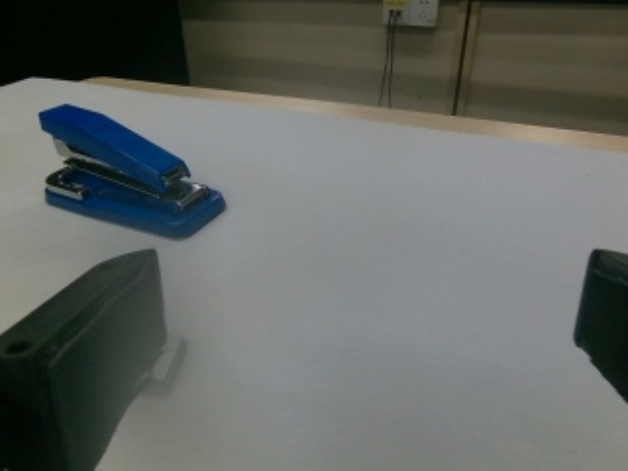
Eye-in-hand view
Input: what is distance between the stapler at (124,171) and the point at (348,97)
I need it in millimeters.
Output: 1350 mm
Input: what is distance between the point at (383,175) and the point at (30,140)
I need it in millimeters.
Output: 342 mm
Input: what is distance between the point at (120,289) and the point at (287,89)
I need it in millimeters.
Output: 1620 mm
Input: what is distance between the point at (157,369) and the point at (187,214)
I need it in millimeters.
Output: 116 mm
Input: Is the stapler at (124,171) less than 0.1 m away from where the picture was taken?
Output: no
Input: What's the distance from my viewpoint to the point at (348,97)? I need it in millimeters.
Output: 1525 mm
